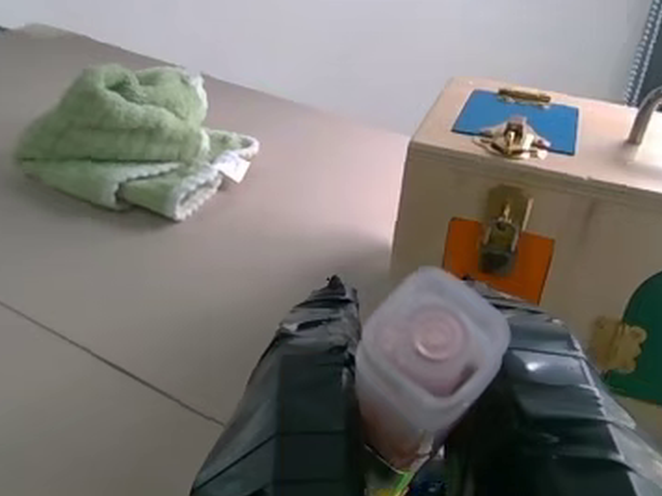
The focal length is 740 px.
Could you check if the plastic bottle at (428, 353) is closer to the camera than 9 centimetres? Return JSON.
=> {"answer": true}
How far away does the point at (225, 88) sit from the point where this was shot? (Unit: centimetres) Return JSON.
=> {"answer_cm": 73.5}
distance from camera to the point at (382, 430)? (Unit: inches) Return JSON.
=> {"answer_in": 2.8}
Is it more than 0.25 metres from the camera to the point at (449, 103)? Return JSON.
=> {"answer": true}
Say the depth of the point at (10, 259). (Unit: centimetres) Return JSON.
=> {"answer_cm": 43.9}
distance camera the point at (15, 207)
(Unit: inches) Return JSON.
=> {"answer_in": 19.5}
